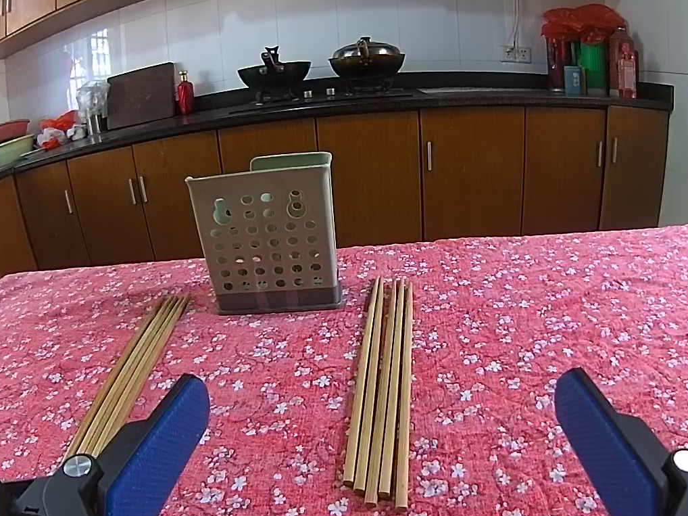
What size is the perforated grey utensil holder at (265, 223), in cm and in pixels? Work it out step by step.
True span ≈ 15.6 cm
Opposite edges: (258, 157), (269, 312)
Span in pixels = sqrt((269 - 258)^2 + (312 - 157)^2) = 155 px
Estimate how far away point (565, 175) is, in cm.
160.7
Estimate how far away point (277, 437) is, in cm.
25.3
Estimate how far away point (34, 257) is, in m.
1.571
